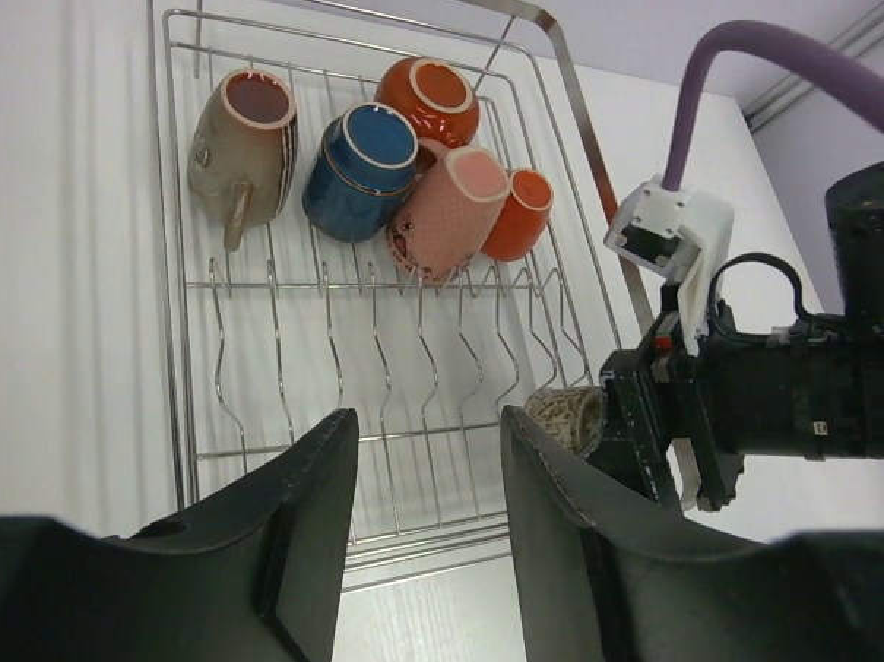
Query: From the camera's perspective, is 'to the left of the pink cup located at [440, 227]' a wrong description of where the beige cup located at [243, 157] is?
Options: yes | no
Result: no
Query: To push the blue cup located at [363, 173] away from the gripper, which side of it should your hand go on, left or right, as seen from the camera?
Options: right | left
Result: right
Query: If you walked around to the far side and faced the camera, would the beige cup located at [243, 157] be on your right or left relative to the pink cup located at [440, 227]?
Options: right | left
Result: right
